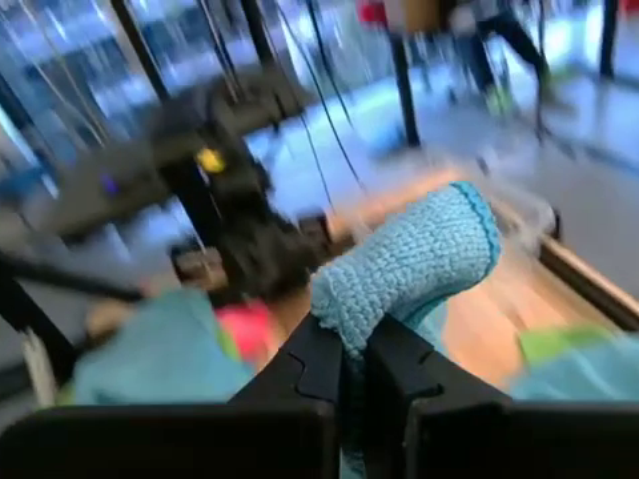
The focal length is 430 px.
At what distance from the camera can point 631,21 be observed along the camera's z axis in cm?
354.4

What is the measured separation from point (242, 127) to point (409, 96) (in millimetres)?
1967

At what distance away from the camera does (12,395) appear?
686 mm

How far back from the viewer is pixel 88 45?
9.757 feet

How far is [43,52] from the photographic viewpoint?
9.613ft

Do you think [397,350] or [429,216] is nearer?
[397,350]

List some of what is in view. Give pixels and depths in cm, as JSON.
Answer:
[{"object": "teal towel", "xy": [406, 273], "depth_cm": 9.3}]

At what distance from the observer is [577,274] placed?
579 mm

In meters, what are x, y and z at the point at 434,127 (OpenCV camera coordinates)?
(0.819, -0.801, 3.084)

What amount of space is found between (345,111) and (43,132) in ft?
7.736

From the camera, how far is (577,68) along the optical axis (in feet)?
10.541

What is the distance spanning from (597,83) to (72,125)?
3765mm

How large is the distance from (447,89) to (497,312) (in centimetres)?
332.9

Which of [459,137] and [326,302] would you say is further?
[459,137]

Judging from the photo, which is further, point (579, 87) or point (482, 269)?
point (579, 87)

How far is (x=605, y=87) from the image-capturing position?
2880 millimetres

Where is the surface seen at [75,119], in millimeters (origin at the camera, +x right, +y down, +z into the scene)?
(-1829, -902, 3148)

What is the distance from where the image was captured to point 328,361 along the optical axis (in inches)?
2.75
